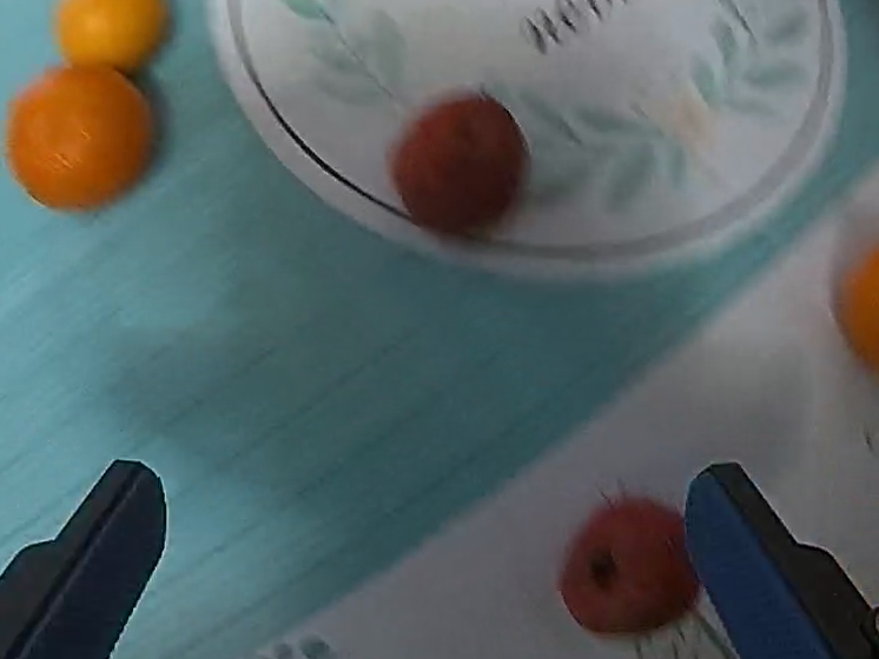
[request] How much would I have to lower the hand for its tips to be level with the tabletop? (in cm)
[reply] 4.2 centimetres
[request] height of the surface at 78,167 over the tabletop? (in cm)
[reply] 2.6 centimetres
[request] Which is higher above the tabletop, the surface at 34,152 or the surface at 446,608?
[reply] The surface at 34,152
